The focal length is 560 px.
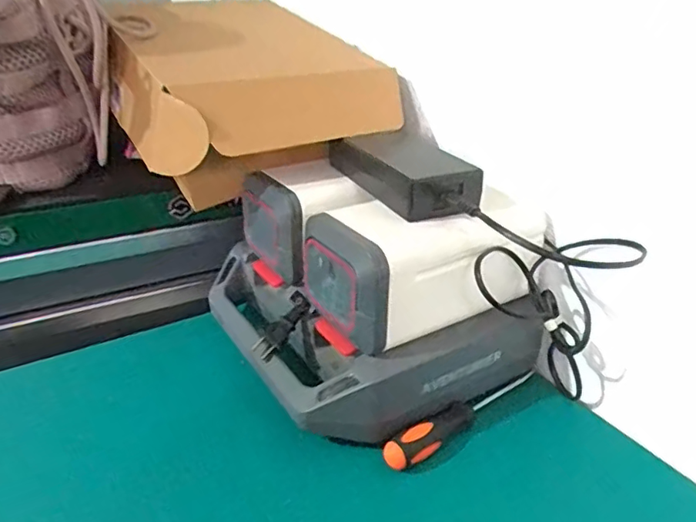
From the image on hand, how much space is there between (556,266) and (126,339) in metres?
0.442

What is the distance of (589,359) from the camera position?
0.496m

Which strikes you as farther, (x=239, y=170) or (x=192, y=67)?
(x=192, y=67)

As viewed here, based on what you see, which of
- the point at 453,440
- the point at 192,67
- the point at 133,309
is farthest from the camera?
the point at 133,309

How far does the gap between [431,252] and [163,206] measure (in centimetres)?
35.1

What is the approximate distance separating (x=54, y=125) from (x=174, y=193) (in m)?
0.140

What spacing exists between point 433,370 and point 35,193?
470 mm

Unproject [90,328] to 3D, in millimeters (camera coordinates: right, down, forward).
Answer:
(-307, 80, 667)

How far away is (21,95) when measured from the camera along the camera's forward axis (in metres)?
0.573

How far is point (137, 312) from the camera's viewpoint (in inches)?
27.17

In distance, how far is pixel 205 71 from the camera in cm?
63.8

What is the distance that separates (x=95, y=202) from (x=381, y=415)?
386mm

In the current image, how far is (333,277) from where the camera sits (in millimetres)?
453

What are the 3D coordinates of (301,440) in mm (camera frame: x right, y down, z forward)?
(-53, 202, 631)

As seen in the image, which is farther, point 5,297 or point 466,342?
point 5,297

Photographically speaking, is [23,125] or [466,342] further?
[23,125]

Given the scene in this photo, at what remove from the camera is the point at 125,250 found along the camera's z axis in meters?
0.652

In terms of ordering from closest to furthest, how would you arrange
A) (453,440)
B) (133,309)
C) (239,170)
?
(453,440) < (239,170) < (133,309)

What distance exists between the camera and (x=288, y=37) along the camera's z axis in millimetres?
631

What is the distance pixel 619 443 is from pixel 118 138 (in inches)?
24.31

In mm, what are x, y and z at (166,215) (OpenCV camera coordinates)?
(-212, -53, 654)

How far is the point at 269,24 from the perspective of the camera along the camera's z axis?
0.612m

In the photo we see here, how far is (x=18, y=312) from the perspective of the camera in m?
0.616
